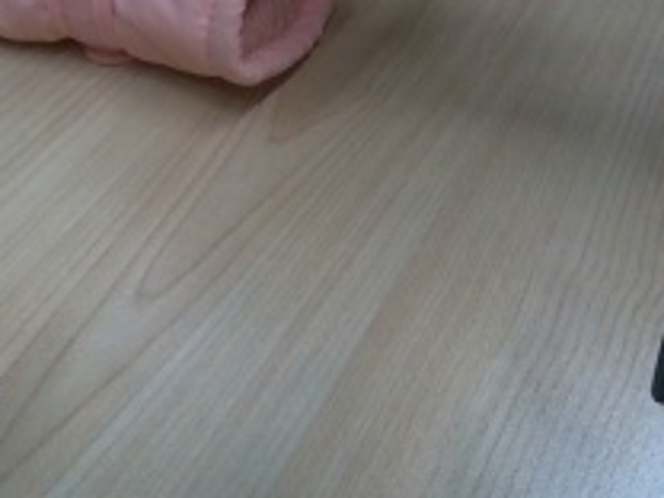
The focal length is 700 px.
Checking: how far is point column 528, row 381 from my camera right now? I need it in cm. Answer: 14.5 centimetres.
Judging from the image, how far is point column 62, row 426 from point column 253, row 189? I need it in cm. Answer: 7.4 centimetres.
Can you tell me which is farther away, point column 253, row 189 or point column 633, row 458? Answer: Point column 253, row 189.
